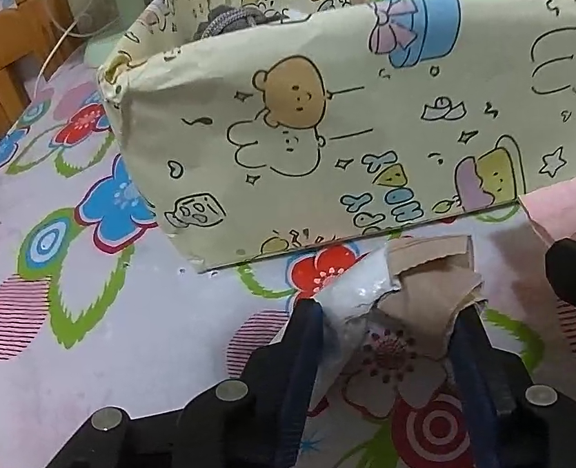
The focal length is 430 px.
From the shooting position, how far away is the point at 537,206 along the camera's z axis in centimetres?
12.2

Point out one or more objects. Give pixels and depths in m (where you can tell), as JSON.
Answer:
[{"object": "clear wrapper", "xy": [413, 297]}, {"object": "pale yellow cartoon-print box", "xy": [379, 108], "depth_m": 0.125}]

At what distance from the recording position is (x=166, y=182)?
144 mm

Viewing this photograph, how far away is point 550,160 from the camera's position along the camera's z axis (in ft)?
0.493

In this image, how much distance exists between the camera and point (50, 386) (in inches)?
6.52

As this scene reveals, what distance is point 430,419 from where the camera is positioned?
0.406ft

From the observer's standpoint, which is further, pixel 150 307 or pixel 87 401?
pixel 150 307

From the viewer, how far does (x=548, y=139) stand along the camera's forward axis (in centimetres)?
14.2

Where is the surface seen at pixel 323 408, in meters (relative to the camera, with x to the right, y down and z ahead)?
(0.010, 0.059, 0.136)

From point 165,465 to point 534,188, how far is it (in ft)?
0.556

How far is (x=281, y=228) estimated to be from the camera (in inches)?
6.49

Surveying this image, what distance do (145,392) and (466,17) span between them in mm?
174

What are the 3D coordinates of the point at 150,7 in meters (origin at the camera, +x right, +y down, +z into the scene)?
(-0.068, -0.099, 0.167)

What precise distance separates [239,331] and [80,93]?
354 millimetres

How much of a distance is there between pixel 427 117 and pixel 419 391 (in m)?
0.092

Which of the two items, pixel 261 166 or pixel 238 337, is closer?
pixel 261 166

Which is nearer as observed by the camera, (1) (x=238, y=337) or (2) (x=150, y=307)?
(1) (x=238, y=337)

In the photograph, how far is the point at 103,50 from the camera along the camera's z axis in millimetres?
435
